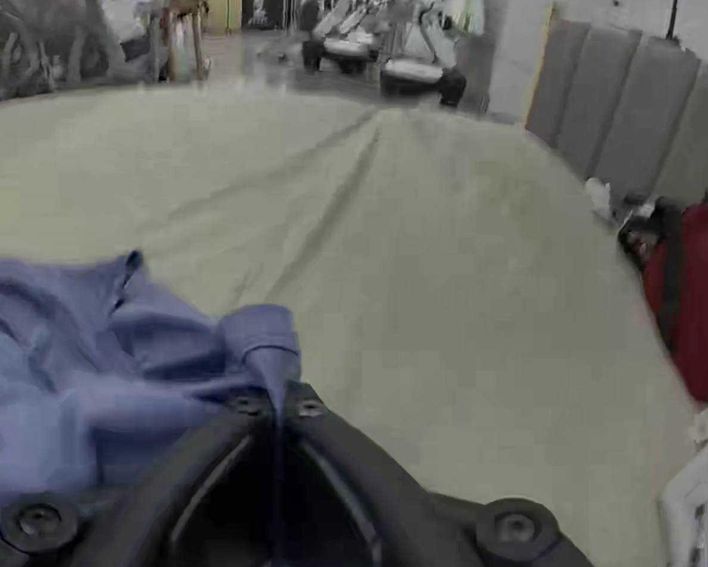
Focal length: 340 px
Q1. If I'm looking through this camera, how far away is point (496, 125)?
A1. About 81.1 cm

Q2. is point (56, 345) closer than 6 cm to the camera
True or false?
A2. False

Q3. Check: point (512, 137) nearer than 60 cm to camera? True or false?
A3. False

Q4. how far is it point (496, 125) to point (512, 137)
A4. About 8.4 cm

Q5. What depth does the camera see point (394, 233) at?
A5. About 38.3 cm

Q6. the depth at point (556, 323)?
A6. About 32.9 cm

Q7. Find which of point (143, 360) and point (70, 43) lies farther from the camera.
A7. Point (70, 43)

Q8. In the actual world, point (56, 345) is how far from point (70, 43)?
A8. About 137.2 cm

